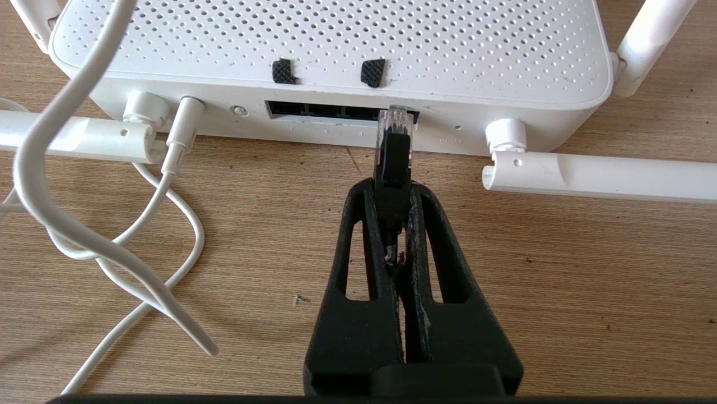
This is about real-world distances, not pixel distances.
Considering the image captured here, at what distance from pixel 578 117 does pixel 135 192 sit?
184 mm

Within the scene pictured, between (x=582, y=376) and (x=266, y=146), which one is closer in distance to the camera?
(x=582, y=376)

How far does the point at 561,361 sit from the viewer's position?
0.127m

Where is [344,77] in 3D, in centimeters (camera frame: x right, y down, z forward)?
(-0.5, -4.8, 13.2)

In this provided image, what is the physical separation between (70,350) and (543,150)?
0.204 meters

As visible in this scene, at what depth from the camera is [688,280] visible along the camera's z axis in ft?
0.449

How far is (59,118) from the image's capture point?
6.2 cm

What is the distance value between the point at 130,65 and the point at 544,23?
0.532 feet

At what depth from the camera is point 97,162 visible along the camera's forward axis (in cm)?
15.7

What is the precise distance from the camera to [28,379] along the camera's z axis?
0.126 m

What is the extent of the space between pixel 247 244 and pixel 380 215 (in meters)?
0.062

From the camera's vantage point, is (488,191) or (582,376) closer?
(582,376)

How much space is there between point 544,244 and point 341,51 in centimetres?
11.1

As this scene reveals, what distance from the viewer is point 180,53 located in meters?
0.135

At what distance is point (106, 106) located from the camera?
0.491 feet

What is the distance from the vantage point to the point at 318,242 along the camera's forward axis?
145mm

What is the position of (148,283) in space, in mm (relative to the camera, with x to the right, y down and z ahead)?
(-48, 17, 81)

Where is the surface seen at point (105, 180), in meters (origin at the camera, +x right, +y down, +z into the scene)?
(-0.111, -0.012, 0.154)

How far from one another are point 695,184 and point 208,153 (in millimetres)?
191

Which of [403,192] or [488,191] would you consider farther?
[488,191]

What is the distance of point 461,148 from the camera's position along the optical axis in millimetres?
156
